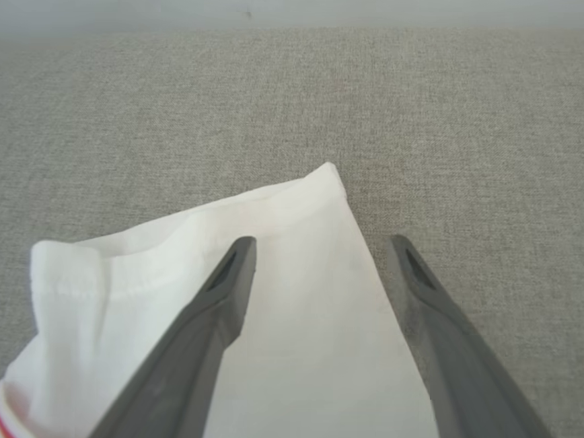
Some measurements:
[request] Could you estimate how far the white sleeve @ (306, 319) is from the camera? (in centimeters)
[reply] 12.2 centimeters
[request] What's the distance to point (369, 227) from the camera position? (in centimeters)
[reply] 13.1 centimeters
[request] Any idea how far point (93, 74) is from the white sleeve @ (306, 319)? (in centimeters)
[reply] 19.0 centimeters
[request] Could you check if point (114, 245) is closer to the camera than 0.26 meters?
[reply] yes
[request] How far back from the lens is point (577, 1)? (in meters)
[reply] 0.231 meters
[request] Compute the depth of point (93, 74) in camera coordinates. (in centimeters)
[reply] 20.2 centimeters
